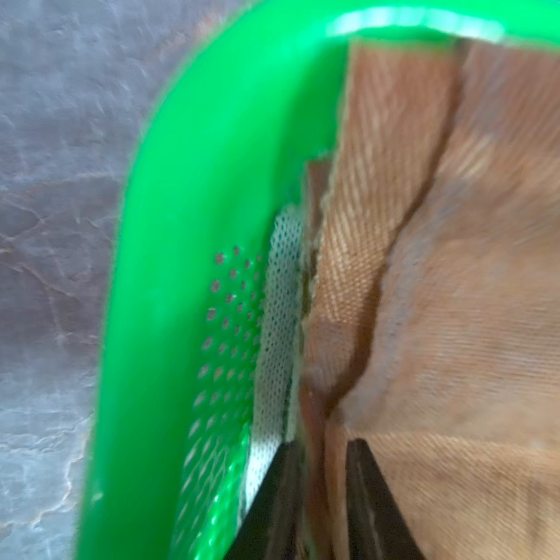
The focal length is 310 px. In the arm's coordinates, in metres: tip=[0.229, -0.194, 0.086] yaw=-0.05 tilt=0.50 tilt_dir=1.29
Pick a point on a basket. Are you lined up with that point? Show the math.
Basket: pixel (172, 469)
Going straight down, the gripper lands at: (323, 454)
Gap right in the picture ~ -0.039 m
Gap up in the picture ~ 0.004 m
Picture right, in the arm's axes = (cos(yaw), sin(yaw)) = (cos(-0.05), sin(-0.05)) = (0.999, -0.050)
Picture up, in the arm's axes = (-sin(yaw), cos(yaw)) = (0.050, 0.999)
Move = gap right * picture right + gap up * picture up = -0.039 * (0.999, -0.050) + 0.004 * (0.050, 0.999) = (-0.039, 0.006) m
Target = tip + move = (0.229, -0.194) + (-0.039, 0.006) = (0.190, -0.188) m
Distance to move = sqrt((-0.039)**2 + 0.006**2) = 0.039 m
Lined up (within 0.02 m)? 0.039 >= 0.02, so no
